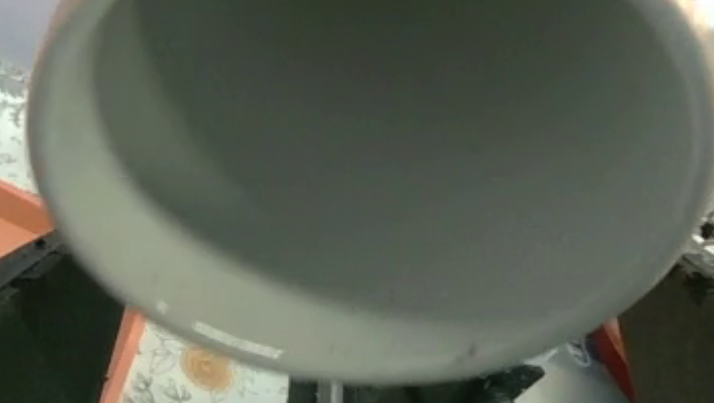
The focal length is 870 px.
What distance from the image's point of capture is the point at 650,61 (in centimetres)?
8.1

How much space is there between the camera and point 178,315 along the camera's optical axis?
0.098m

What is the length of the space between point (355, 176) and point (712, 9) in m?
0.337

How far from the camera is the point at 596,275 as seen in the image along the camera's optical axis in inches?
3.59

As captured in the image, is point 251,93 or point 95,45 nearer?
point 95,45

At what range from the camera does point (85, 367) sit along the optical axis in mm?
132

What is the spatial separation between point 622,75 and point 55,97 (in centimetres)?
5.6

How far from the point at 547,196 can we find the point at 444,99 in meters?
0.023

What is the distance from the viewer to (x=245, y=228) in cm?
10.6

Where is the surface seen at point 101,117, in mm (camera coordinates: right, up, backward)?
(-27, 9, -91)

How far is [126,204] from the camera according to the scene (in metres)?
0.096

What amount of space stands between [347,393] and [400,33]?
54.4 cm

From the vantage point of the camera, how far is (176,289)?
98 millimetres

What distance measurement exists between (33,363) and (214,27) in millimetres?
49

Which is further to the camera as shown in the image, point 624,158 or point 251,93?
point 251,93

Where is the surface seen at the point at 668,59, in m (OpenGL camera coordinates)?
(0.027, 0.013, -0.075)

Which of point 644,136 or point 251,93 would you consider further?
point 251,93

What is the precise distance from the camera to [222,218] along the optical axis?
10.5 centimetres

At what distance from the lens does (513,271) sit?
0.323 ft

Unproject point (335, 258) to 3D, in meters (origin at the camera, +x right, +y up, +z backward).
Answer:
(-0.002, -0.007, -0.106)

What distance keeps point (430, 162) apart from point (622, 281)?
0.103 ft
